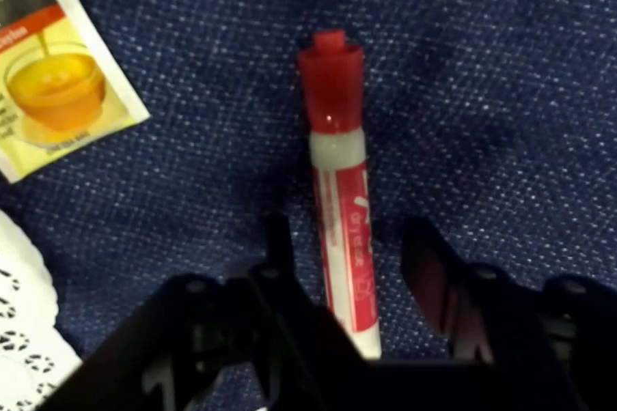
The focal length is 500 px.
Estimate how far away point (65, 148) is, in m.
0.16
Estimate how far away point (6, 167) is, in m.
0.16
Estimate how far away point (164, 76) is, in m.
0.15
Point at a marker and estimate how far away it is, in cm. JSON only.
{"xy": [330, 60], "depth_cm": 13.5}
